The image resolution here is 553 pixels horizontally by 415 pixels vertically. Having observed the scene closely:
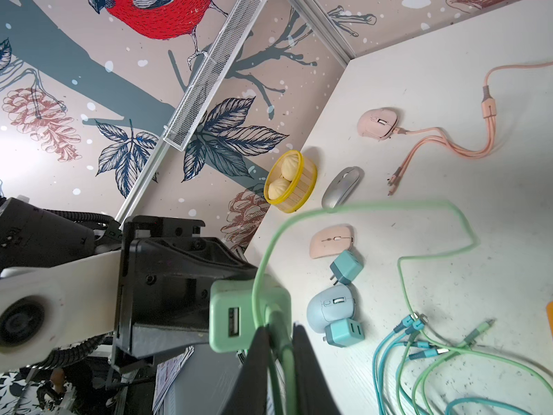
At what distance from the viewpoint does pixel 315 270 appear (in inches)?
20.05

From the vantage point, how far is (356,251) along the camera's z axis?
444 millimetres

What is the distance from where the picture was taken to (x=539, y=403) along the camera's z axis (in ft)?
0.714

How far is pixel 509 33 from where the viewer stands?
378 mm

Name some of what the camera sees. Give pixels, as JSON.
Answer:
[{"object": "green cable plug", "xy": [274, 315]}]

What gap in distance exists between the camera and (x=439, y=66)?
0.466 metres

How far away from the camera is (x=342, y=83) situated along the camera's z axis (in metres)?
0.740

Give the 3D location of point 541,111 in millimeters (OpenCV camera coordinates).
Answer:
(355, -119, 303)

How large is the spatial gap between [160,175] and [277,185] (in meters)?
0.349

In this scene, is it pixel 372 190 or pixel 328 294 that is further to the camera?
pixel 372 190

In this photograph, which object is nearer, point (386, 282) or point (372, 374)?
point (372, 374)

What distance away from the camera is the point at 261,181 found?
0.821 meters

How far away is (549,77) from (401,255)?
300 mm

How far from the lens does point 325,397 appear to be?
0.062m

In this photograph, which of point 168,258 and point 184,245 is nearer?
point 168,258

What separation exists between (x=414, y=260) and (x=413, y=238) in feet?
0.114

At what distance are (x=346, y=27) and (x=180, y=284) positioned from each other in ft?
2.733

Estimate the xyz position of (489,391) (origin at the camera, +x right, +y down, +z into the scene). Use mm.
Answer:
(226, 182, 245)
